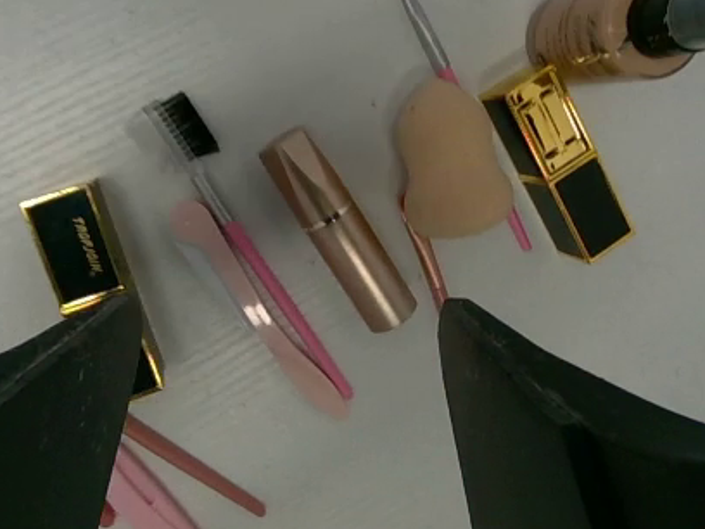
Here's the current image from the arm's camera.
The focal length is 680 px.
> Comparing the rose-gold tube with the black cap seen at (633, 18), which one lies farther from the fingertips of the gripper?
black cap
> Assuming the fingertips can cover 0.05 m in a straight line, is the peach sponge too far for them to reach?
yes
